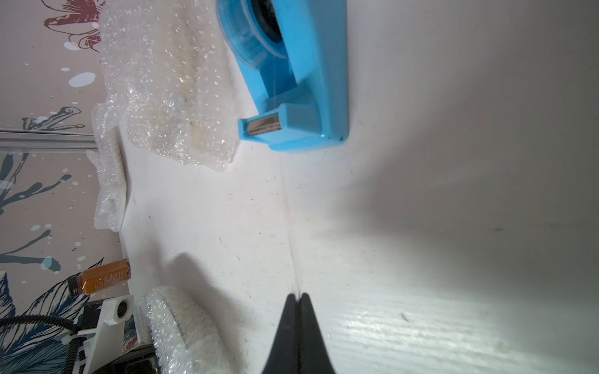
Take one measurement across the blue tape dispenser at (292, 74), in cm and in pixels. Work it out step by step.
Physical span: about 5.8 cm
Endpoints: (243, 75), (347, 74)
Span in the image = sqrt((347 - 243)^2 + (75 - 74)^2) = 104 px
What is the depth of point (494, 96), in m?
0.076
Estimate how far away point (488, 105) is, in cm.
7.7
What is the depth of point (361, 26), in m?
0.103
